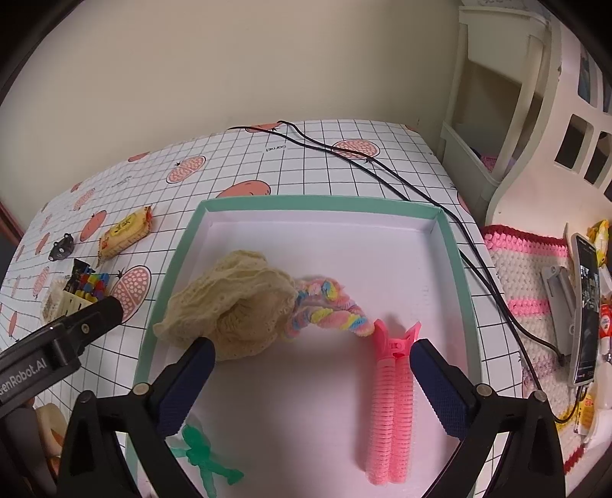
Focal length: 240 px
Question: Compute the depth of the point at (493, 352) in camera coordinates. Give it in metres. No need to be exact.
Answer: 0.15 m

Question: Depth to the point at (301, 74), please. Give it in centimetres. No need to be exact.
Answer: 32 cm

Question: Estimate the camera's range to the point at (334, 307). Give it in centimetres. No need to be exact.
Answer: 14 cm

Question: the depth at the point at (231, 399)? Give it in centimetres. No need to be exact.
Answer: 14 cm

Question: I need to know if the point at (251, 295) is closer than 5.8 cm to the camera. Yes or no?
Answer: no

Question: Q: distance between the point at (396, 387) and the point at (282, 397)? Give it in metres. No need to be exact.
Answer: 0.08 m

